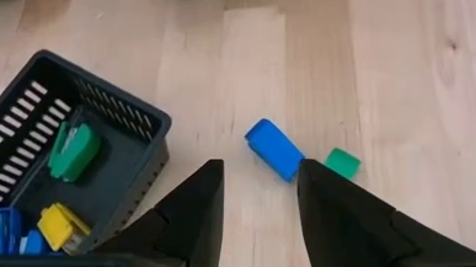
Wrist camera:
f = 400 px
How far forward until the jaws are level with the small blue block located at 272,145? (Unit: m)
0.122 m

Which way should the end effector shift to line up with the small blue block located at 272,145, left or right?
Right

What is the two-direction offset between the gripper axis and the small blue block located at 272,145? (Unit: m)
0.020 m to the right, 0.049 m down

